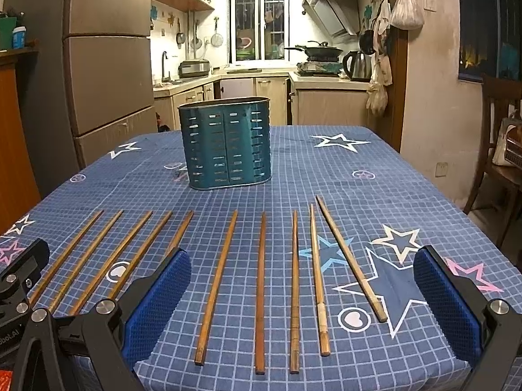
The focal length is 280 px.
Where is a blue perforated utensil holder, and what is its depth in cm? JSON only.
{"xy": [225, 134], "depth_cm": 42.9}
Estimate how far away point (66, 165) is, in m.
0.75
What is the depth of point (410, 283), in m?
0.25
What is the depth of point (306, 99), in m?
1.66
